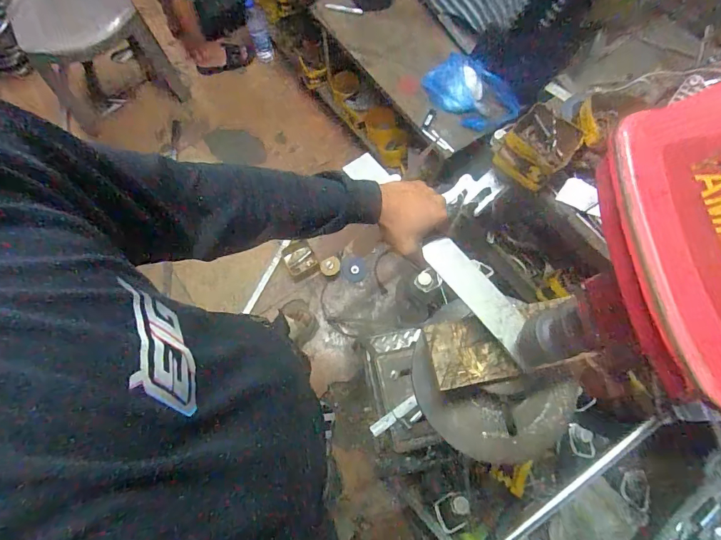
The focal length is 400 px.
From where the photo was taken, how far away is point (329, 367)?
1.538 meters

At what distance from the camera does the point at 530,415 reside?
1.964 feet

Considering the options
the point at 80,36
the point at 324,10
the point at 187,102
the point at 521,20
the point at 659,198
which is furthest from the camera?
the point at 187,102

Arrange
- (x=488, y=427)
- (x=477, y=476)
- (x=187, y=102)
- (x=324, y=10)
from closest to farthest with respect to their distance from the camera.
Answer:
(x=488, y=427) → (x=477, y=476) → (x=324, y=10) → (x=187, y=102)

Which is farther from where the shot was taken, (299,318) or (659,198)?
(299,318)

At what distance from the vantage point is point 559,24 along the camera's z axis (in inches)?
46.91

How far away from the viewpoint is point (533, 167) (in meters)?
0.793

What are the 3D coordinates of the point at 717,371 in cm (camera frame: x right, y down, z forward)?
(15.6, 4.5, 18.0)

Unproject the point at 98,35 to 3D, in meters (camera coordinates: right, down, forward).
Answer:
(-1.028, -0.922, 1.573)

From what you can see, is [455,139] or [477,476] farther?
[455,139]

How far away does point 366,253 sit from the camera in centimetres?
159.4

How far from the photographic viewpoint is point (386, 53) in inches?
55.83

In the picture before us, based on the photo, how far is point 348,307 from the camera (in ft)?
5.111

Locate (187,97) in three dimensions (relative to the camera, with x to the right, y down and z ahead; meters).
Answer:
(-0.806, -0.803, 1.875)

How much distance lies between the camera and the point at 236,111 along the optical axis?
188.6cm

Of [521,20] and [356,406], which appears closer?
[521,20]

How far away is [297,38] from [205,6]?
495mm

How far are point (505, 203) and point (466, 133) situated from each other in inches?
12.36

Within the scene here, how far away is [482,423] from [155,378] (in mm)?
508

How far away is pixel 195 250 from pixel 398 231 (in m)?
0.249

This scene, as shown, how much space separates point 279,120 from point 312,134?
0.192 meters

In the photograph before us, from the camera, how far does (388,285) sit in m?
1.582

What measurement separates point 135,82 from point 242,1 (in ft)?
1.907
